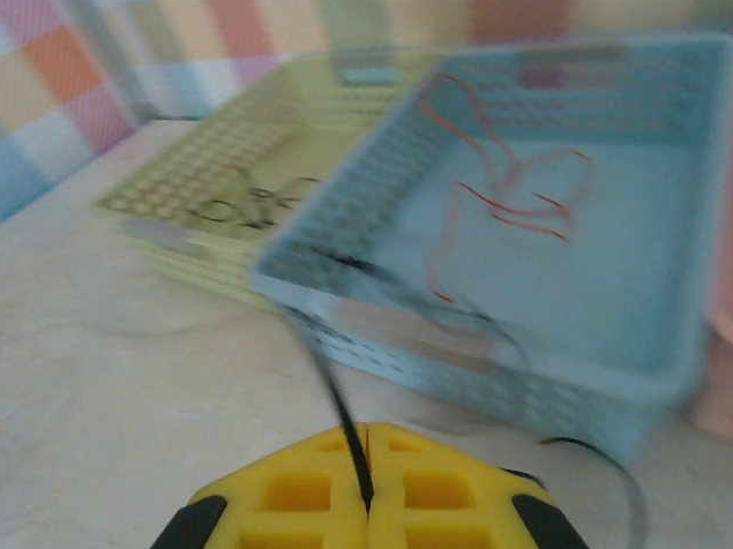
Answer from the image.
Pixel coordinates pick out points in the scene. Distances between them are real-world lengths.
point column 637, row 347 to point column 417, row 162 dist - 22.2 cm
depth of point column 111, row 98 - 75.5 cm
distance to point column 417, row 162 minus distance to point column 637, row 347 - 14.3 cm
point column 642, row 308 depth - 26.0 cm
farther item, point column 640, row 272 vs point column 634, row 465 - point column 640, row 272
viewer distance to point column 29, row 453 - 30.5 cm
